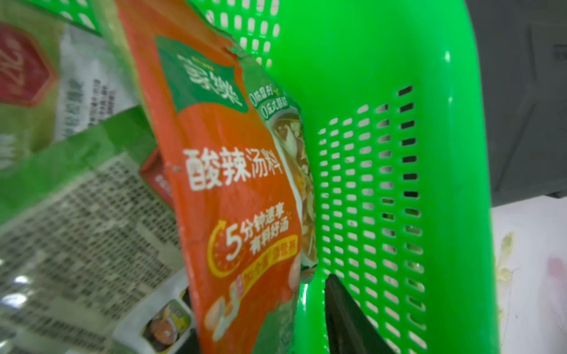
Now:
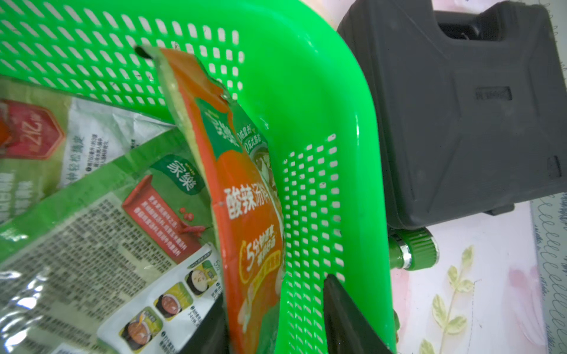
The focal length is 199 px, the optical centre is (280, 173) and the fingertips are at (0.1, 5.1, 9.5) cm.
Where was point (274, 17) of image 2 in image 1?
out of view
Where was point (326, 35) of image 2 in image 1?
out of view
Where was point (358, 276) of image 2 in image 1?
[448, 266]
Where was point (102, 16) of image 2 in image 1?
out of view
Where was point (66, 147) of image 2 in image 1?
[59, 93]
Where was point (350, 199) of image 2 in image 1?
[439, 168]
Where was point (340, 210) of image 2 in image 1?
[419, 184]
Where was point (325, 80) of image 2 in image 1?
[404, 13]
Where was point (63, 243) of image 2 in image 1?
[62, 219]
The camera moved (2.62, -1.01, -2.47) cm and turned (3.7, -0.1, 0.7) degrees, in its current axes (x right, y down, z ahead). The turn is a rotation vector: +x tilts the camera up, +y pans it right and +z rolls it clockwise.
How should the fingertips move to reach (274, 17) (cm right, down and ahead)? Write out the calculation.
In image 1: out of view, so can't triangulate
Depth by eye: about 10.3 cm
Right of the camera: about -0.3 cm
Down from the camera: about -7.5 cm
From the fingertips = (right, down, depth) - fingertips = (-0.3, -7.5, 10.3) - (0.1, 5.1, 9.5) = (-0.4, -12.6, 0.8) cm
Between the fingers? no
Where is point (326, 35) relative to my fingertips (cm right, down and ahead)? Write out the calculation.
In image 1: out of view, so can't triangulate
Depth by eye: about 10.6 cm
Right of the camera: about 2.4 cm
Down from the camera: about -6.9 cm
From the fingertips = (right, down, depth) - fingertips = (2.4, -6.9, 10.6) - (0.1, 5.1, 9.5) = (2.3, -12.0, 1.1) cm
Between the fingers? no
